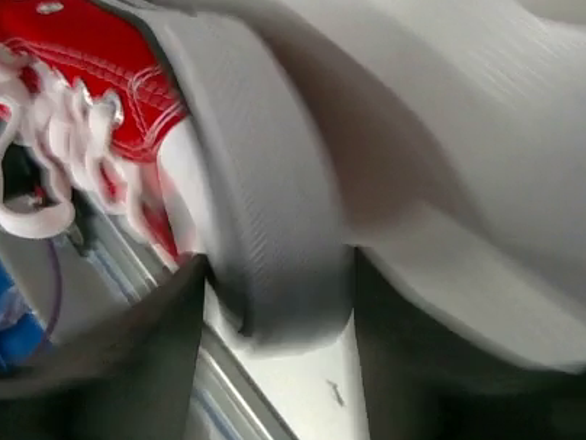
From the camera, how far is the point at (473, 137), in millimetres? 129 mm
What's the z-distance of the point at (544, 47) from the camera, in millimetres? 107 mm
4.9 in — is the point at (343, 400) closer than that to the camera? No
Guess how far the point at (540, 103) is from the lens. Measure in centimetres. 11.3 cm
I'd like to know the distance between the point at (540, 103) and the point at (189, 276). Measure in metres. 0.079 m
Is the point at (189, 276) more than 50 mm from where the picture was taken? Yes
